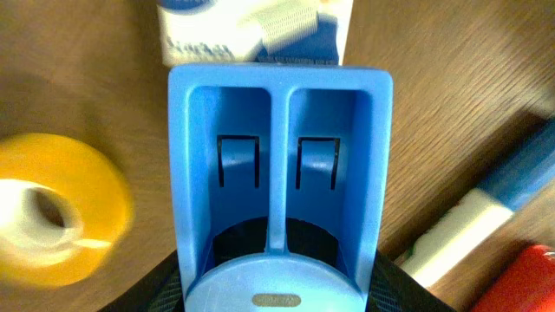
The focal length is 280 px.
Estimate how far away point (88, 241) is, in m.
0.10
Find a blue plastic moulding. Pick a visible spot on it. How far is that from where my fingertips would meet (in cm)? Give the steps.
Where the fingertips would meet: at (274, 256), depth ≈ 9.5 cm
Blue plastic moulding: at (280, 128), depth ≈ 6.2 cm
Forward = object depth − fingertip depth = 6.2 − 9.5 = -3.3 cm
Right of the fingertips ≈ 0.2 cm
Down from the fingertips ≈ -4.0 cm
Straight-line distance = √(forward² + right² + down²) = √((-3.3)² + 0.2² + (-4.0)²) = 5.2 cm
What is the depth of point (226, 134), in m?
0.08
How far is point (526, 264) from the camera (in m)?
0.12
